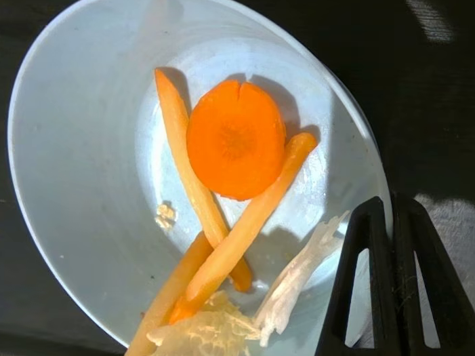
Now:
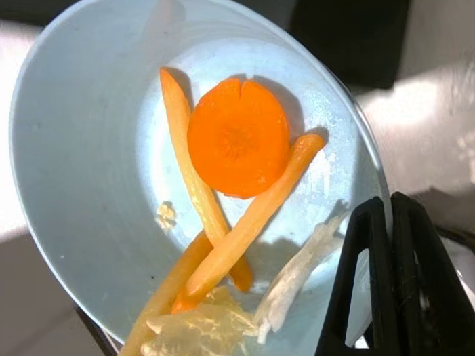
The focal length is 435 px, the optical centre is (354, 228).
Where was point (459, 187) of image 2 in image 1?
out of view
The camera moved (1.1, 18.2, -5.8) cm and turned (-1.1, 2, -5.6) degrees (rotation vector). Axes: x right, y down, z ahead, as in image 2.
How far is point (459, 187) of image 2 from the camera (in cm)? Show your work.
Same point in image 1: out of view, so can't triangulate
Estimated depth ≈ 114.8 cm
